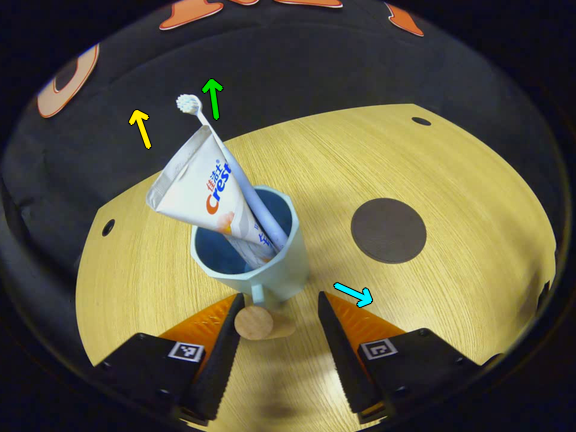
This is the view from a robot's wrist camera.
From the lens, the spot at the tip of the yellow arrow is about 27.6cm away.
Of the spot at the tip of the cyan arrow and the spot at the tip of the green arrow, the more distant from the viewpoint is the spot at the tip of the green arrow.
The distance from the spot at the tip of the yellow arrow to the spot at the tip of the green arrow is 19.5cm.
